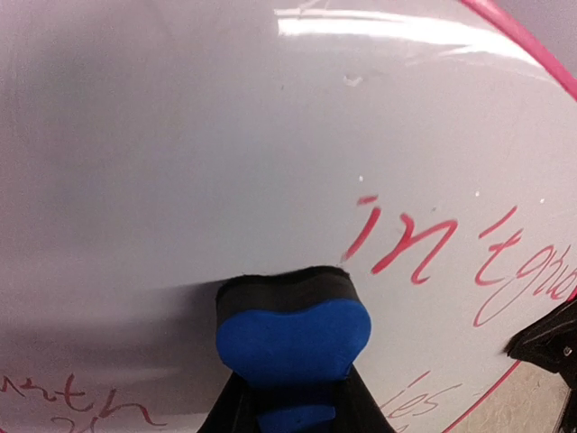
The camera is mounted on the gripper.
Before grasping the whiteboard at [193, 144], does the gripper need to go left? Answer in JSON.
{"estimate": true}

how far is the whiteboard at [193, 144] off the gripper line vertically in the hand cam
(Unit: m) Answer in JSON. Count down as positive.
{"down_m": -0.072}

